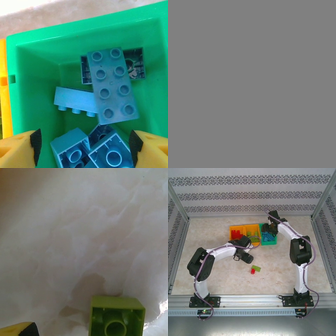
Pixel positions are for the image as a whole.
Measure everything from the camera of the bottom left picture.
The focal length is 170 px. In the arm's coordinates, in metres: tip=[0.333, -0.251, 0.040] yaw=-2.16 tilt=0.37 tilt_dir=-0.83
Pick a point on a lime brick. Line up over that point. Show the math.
Lime brick: pixel (116, 326)
Spot straight below the gripper: (104, 327)
Offset right in the image: about 0.007 m
Offset up in the image: about -0.001 m
Image right, in the arm's axes = (cos(yaw), sin(yaw)) = (cos(-2.16), sin(-2.16)) = (-0.556, -0.831)
Image up, in the arm's axes = (-sin(yaw), cos(yaw)) = (0.831, -0.556)
Move = offset right * image right + offset up * image up = 0.007 * (-0.556, -0.831) + (-0.001) * (0.831, -0.556) = (-0.005, -0.005) m
Target = tip + move = (0.333, -0.251) + (-0.005, -0.005) = (0.328, -0.256) m
Distance to move = sqrt((-0.005)^2 + (-0.005)^2) = 0.007 m
Lined up already (within 0.02 m)? 0.007 < 0.02, so yes
